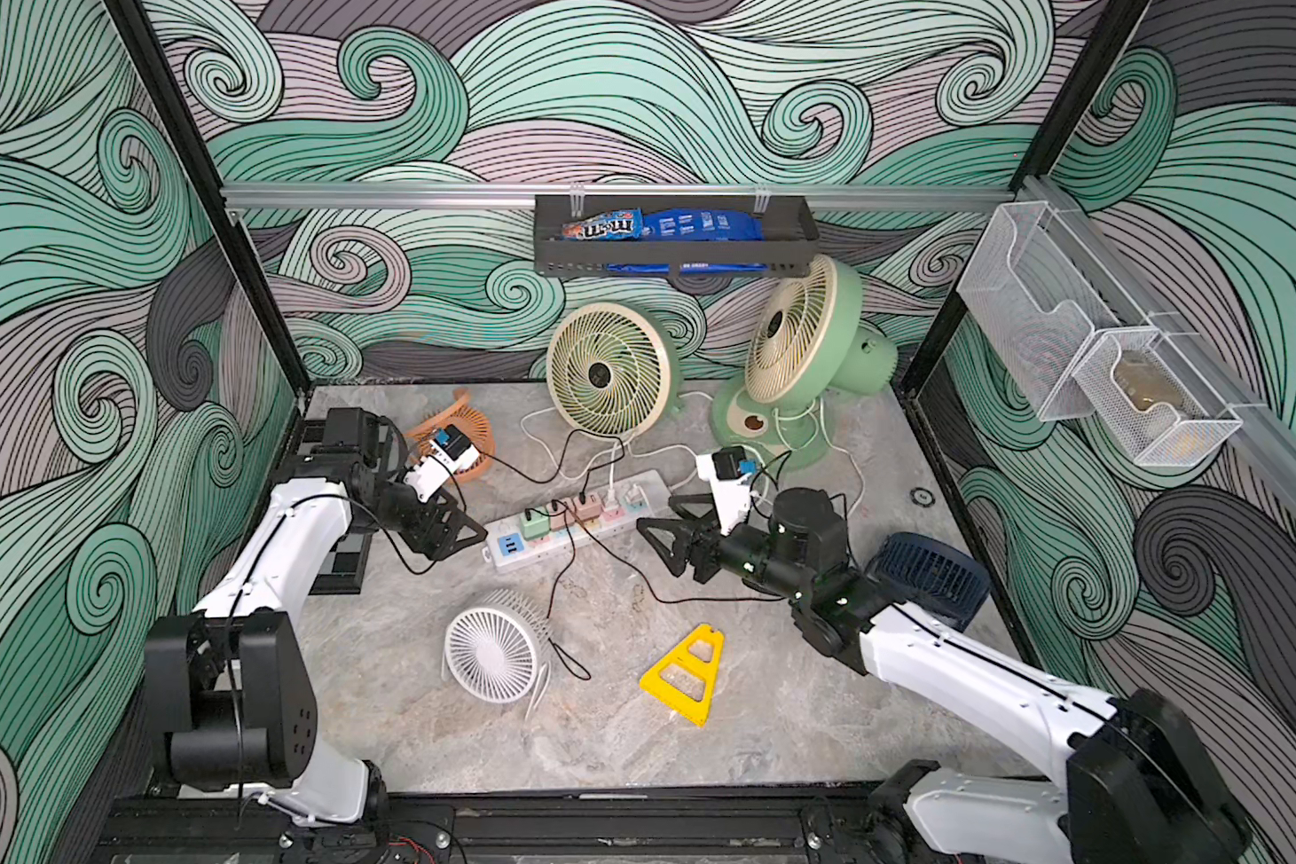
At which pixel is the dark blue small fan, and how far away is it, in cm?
(946, 581), 83.0 cm
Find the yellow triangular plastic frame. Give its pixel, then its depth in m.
(681, 680), 0.870 m
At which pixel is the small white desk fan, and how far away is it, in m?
(493, 648), 0.799 m
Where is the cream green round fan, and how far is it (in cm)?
(614, 370), 105.2 cm
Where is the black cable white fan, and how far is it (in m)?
(497, 650), 0.797 m
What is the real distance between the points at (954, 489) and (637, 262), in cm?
71.1
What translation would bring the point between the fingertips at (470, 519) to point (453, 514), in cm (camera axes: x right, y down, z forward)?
-0.5, -1.7, -8.9
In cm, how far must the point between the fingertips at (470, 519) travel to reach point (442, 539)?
9.8
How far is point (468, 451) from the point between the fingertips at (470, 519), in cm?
12.0
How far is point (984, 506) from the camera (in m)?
1.068
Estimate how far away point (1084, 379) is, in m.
0.746
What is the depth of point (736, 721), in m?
0.839
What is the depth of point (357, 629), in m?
0.923
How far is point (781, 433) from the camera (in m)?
1.097
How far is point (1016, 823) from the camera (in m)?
0.520
